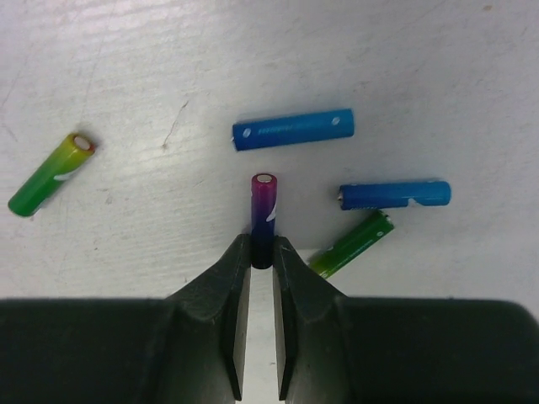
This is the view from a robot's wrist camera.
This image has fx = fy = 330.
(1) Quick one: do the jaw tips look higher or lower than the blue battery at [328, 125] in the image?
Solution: lower
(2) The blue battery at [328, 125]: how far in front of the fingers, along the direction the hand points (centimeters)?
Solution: 1.3
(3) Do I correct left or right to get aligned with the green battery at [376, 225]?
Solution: right
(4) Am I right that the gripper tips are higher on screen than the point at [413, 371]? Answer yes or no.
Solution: yes
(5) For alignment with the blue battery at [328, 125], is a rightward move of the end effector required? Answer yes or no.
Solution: yes
